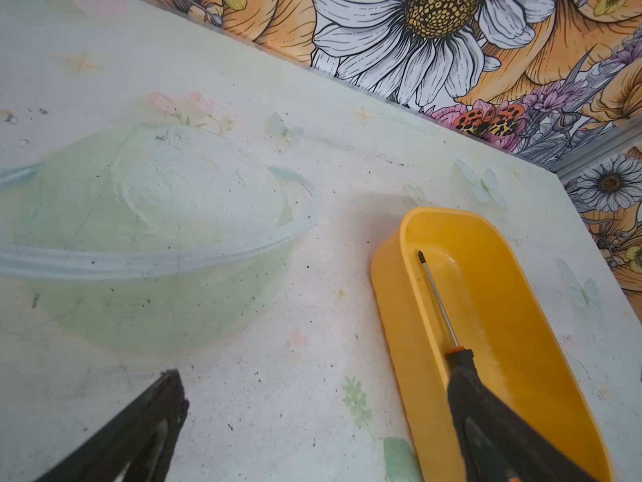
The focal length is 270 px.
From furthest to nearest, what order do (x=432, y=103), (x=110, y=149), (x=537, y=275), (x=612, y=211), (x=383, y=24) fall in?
1. (x=612, y=211)
2. (x=432, y=103)
3. (x=537, y=275)
4. (x=383, y=24)
5. (x=110, y=149)

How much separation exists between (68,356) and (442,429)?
0.242 metres

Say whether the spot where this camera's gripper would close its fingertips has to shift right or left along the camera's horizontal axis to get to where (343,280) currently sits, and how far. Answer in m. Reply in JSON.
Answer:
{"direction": "right", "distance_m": 0.023}

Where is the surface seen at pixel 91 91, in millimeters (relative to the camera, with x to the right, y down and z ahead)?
(-202, -122, 231)

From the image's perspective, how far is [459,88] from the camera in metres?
0.484

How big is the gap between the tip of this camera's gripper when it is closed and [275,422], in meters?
0.124

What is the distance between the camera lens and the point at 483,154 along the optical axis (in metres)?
0.530

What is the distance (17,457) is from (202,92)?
0.293 m

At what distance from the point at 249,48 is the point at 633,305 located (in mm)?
867

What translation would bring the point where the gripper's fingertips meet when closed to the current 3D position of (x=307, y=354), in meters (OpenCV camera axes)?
(-0.009, 0.038, 0.127)

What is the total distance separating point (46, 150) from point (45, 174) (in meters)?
0.020

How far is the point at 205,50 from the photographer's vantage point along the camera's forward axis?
1.031 feet

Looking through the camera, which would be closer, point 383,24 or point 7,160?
point 7,160

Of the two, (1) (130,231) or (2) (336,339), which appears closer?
(1) (130,231)

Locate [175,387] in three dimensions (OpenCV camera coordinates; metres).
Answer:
(-0.048, 0.045, 0.090)

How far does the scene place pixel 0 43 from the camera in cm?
21.4

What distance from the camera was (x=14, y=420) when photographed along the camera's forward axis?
141 mm

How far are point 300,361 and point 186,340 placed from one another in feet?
0.281

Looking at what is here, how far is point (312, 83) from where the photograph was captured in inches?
14.88

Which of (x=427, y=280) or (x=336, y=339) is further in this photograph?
(x=427, y=280)

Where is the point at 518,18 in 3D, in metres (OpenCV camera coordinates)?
(0.289, -0.305, 0.391)

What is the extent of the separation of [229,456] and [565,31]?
657 millimetres

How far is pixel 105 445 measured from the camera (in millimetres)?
65

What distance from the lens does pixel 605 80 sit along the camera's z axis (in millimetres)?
497

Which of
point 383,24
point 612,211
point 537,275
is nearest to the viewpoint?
point 383,24

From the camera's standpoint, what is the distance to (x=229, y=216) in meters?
0.241

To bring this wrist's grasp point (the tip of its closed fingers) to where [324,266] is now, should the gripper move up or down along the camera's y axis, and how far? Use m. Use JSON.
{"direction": "up", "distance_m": 0.025}
